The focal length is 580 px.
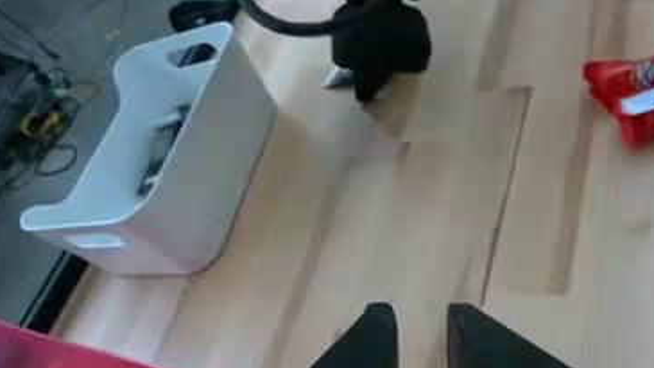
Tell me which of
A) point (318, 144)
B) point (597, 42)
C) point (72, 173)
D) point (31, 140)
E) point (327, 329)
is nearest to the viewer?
point (327, 329)

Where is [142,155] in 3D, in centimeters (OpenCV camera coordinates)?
(-16.6, -2.5, 54.1)

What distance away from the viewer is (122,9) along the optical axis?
3.473 metres

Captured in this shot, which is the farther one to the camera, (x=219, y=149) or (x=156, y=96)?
(x=156, y=96)

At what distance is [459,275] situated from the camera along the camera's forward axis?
1.070 ft

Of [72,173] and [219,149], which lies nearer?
[219,149]

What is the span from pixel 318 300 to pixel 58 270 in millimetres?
260

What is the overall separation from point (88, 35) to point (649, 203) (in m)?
3.646

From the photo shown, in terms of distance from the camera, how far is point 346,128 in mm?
457

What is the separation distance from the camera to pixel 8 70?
11.322 feet

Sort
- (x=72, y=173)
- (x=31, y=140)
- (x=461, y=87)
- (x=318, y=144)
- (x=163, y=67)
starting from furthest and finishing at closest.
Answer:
(x=31, y=140) > (x=72, y=173) > (x=163, y=67) > (x=318, y=144) > (x=461, y=87)

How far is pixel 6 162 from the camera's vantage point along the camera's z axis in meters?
2.965

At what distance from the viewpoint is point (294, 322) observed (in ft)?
1.199

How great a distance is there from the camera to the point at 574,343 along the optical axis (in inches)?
10.64

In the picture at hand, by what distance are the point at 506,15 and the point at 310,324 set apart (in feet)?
0.908

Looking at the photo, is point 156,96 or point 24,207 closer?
point 156,96

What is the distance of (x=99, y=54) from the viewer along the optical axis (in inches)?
127.52

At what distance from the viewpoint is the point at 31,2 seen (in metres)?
4.277

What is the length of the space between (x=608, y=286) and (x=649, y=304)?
2.1cm

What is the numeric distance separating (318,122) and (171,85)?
0.157 meters

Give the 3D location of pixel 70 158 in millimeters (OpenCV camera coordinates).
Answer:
(-1126, -105, 2659)

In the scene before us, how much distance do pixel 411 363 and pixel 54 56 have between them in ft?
11.651

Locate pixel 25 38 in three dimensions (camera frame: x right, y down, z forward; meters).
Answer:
(-1.808, -0.868, 3.692)
